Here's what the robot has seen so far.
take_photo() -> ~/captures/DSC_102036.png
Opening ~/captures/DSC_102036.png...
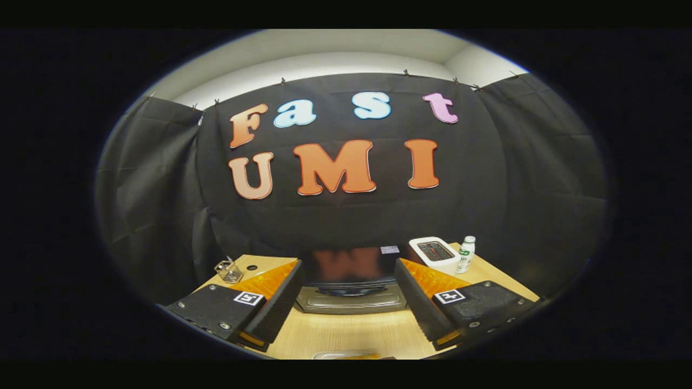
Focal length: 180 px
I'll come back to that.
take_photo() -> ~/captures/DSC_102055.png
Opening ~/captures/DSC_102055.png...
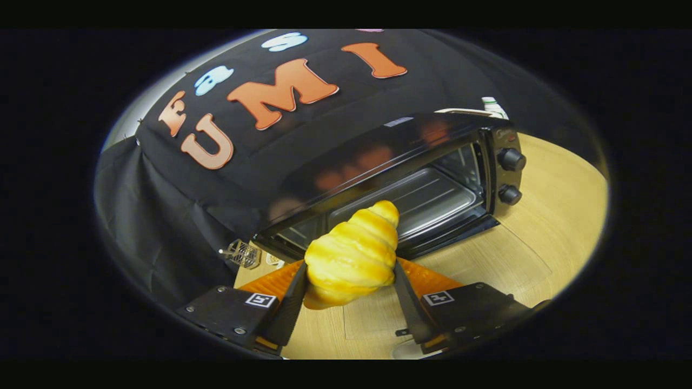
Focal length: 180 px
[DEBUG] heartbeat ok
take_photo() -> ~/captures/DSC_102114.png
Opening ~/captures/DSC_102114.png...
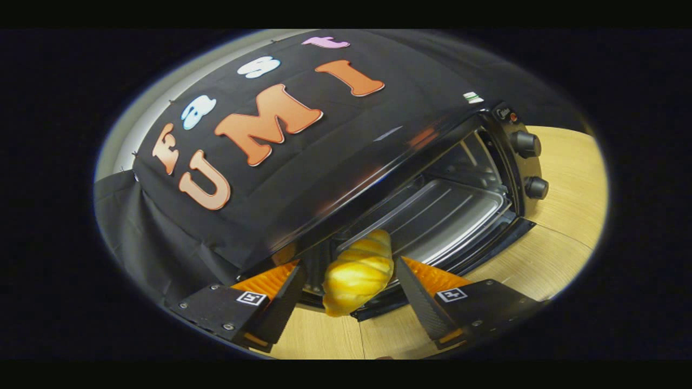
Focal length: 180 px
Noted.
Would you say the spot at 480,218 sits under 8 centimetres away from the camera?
no
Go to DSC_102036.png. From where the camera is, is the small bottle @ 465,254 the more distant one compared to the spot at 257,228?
no
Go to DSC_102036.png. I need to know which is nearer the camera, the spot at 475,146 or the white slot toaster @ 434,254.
the white slot toaster @ 434,254
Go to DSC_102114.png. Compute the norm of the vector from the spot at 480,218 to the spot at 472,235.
approx. 2.6 centimetres
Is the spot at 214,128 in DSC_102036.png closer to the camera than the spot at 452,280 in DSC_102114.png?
no
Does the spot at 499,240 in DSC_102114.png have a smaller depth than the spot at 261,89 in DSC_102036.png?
yes
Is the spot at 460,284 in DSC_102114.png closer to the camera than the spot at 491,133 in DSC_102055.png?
yes
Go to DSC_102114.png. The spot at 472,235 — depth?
approx. 17.7 centimetres
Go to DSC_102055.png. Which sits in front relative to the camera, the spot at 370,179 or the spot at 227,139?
the spot at 370,179
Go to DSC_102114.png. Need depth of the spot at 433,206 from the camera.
approx. 23.5 centimetres
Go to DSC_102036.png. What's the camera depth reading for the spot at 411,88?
approx. 72.5 centimetres
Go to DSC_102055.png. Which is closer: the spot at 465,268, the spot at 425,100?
the spot at 465,268
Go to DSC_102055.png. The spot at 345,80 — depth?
approx. 54.2 centimetres
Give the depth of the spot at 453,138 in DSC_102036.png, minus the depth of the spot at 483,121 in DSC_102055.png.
62.7 centimetres
